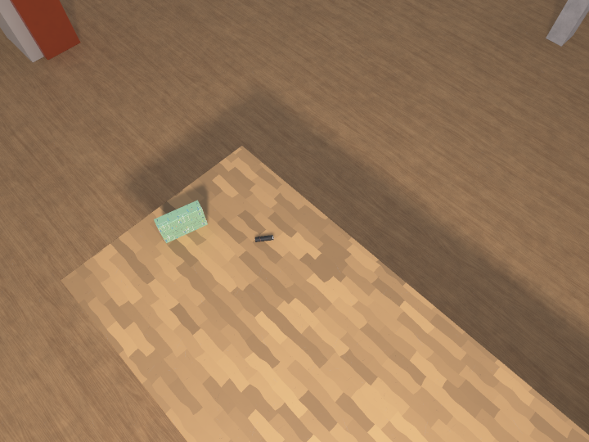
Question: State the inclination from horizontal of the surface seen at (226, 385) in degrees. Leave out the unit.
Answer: 0

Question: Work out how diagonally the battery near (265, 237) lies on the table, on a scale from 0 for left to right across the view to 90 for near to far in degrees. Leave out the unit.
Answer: 8

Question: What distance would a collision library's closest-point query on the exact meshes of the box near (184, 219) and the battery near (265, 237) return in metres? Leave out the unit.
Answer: 0.141

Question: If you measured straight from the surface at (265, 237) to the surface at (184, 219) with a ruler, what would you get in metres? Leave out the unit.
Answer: 0.219

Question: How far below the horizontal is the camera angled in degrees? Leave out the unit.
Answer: 60

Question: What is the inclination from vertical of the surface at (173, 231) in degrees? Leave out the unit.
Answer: 0

